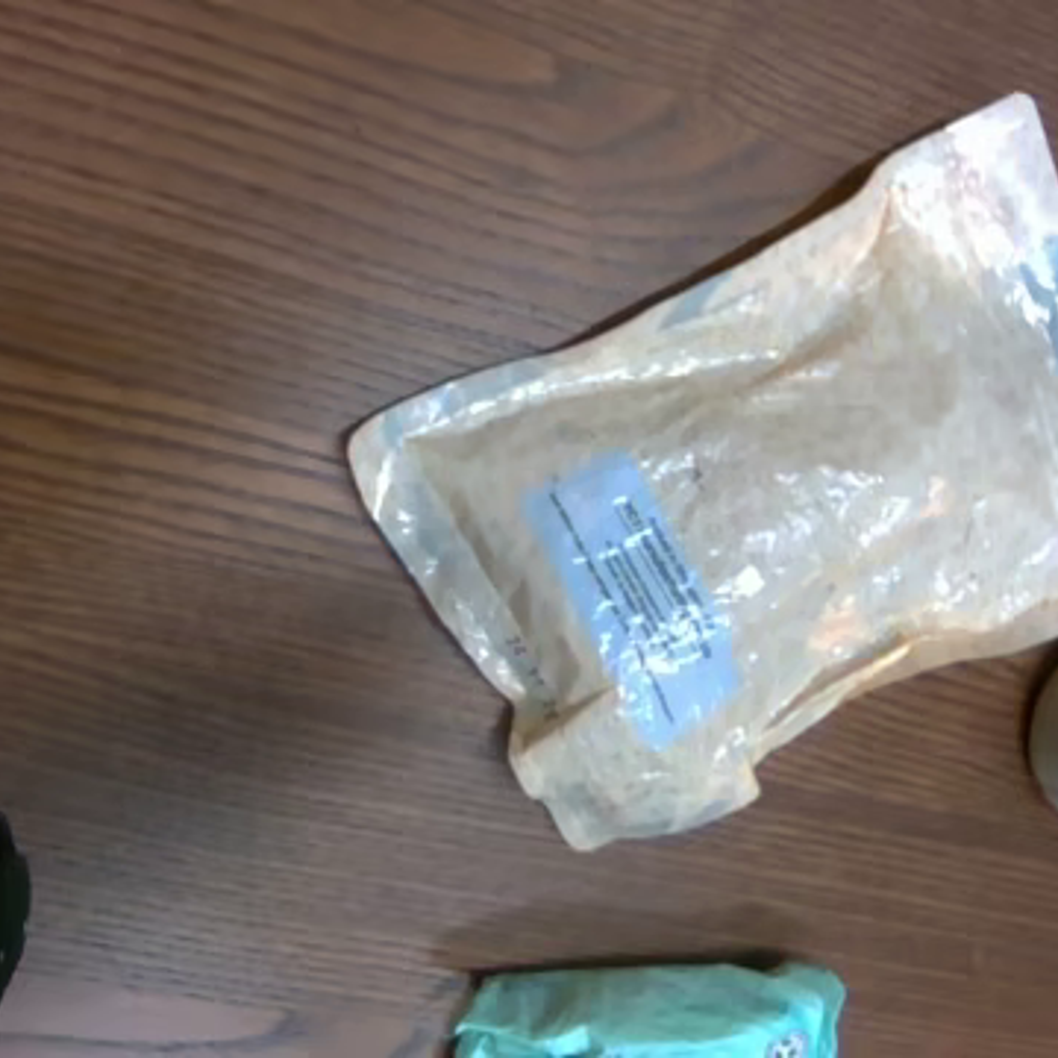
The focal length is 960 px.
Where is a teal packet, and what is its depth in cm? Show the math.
Location: (645, 1012)
Endpoints: (468, 1010), (839, 1010)
Apparent size = 839 − 468 = 371 px
Real size ≈ 11.2 cm
Distance from the camera = focal length × real size / apparent size = 960 × 11.2 / 371 = 29.0 cm
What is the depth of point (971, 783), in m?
0.32
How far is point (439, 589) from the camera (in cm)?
26.8
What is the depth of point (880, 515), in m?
0.27
